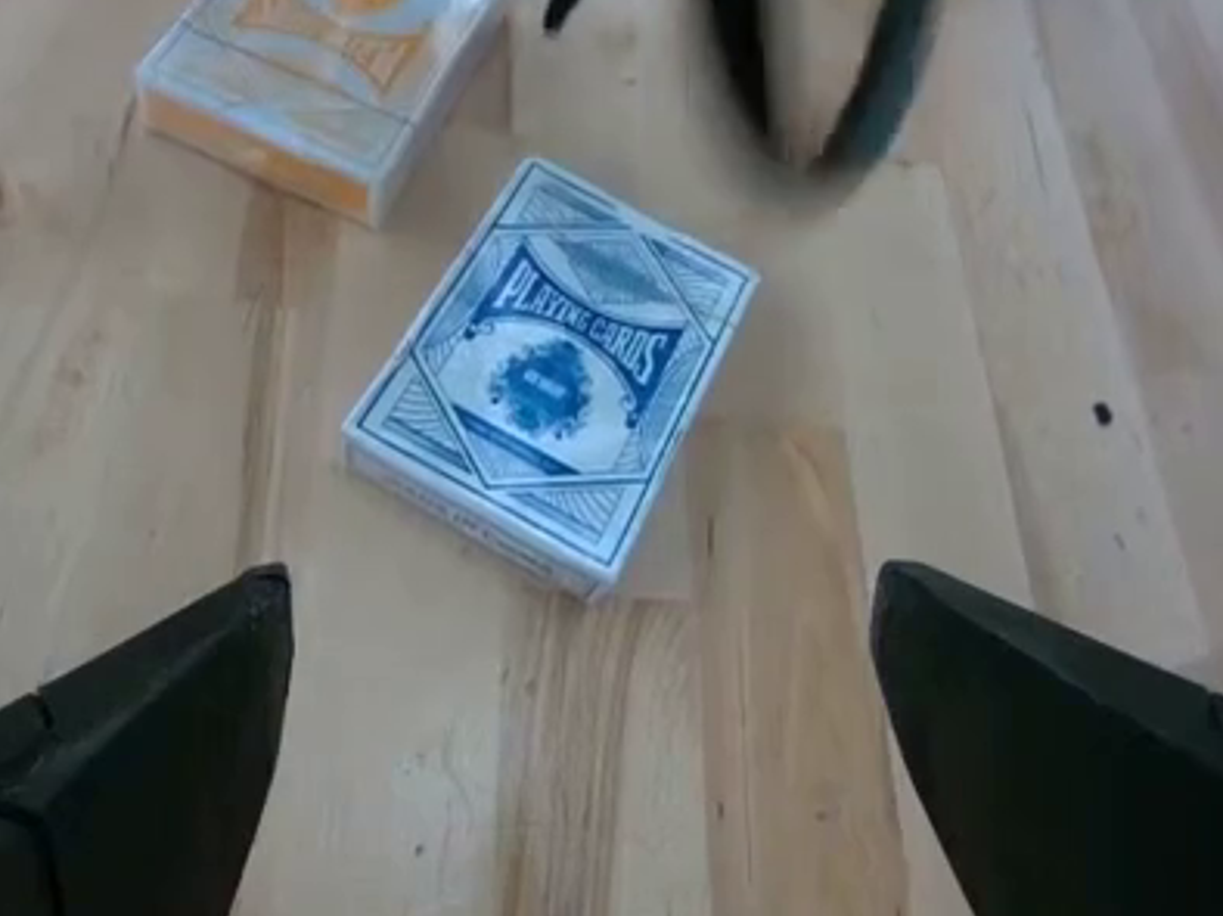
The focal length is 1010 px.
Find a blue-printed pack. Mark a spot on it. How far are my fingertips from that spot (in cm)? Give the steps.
Where the fingertips would meet: pixel (593, 604), depth ≈ 11.0 cm
Blue-printed pack: pixel (529, 405), depth ≈ 22.0 cm
Forward = object depth - fingertip depth = 22.0 - 11.0 = 11.0 cm
Right of the fingertips ≈ -0.4 cm
Down from the fingertips ≈ -2.4 cm
Distance = √(forward² + right² + down²) = √(11.0² + (-0.4)² + (-2.4)²) = 11.3 cm
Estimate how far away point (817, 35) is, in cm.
31.7
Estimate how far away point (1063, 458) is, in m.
0.263
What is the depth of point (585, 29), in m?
0.299
